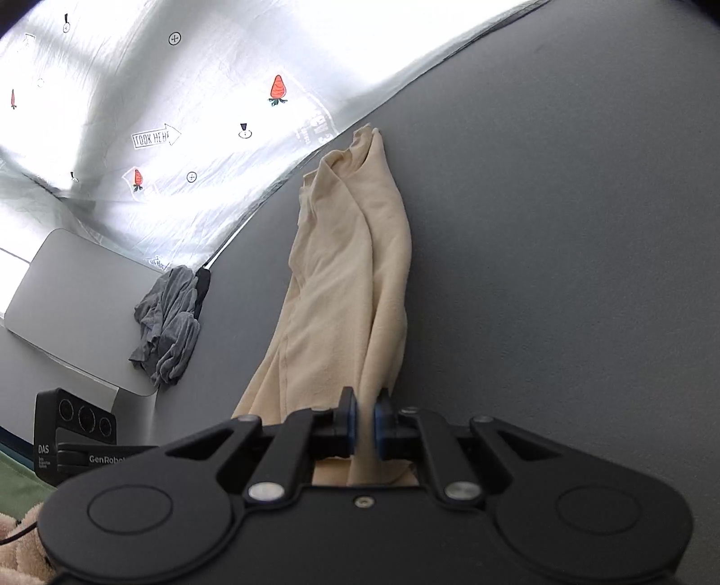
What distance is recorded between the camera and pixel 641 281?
130mm

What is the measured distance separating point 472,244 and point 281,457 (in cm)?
20.6

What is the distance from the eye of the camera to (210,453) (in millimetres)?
71

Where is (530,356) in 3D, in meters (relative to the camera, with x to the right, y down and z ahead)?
(0.087, 0.024, 0.162)

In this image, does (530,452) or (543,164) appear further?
(543,164)

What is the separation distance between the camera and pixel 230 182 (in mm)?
703

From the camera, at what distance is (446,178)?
11.38 inches

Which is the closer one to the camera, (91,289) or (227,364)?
(227,364)

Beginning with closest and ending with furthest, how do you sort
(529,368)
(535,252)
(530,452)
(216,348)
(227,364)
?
(530,452) < (529,368) < (535,252) < (227,364) < (216,348)

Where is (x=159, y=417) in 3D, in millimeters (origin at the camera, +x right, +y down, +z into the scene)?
(-485, 245, 646)

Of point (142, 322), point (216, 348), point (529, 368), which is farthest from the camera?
point (142, 322)

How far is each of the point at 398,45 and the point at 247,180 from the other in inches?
17.86

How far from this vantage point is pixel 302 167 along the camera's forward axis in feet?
2.19

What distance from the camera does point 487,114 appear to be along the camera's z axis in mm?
292

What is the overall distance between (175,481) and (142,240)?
1.07 m

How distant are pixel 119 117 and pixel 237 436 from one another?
838mm

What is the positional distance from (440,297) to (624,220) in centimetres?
13.6

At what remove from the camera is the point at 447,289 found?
228 mm

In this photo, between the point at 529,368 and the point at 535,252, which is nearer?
the point at 529,368

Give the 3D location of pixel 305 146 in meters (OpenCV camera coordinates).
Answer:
(-0.129, -0.343, 0.626)

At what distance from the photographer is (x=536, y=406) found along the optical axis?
0.15 m

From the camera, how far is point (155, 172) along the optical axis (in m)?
0.66

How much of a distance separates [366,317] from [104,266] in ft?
3.44
